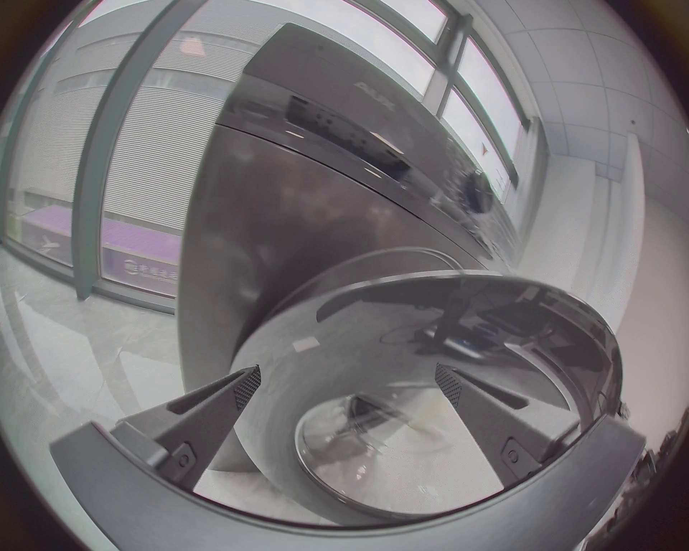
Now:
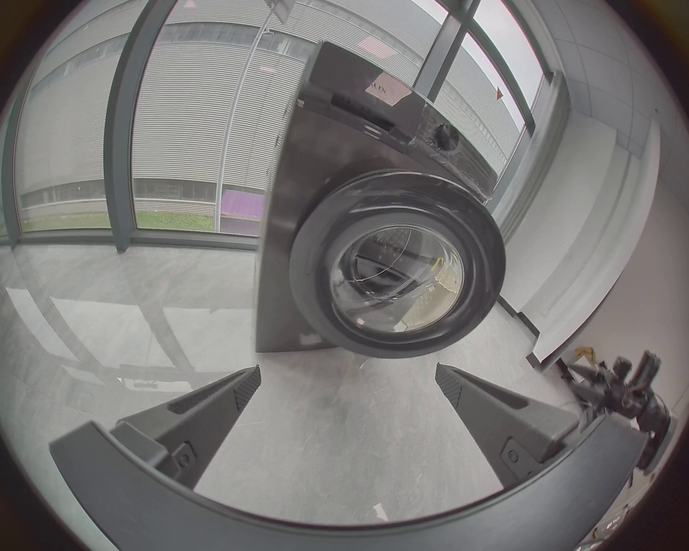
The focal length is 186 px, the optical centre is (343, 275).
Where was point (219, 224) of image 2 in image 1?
hidden
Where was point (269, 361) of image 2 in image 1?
[223, 480]
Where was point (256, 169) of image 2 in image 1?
hidden
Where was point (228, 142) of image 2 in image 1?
hidden
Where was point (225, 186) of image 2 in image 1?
hidden
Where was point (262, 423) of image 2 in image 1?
out of view
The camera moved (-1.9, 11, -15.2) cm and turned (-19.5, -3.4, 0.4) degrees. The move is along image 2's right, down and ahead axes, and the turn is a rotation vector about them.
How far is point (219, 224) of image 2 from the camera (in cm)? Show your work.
Same point in image 1: hidden, so can't triangulate
Depth by eye: about 94.5 cm
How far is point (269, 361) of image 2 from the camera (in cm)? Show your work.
Same point in image 1: (223, 480)
Lens distortion: too large to triangulate
Depth by eye: about 60.5 cm
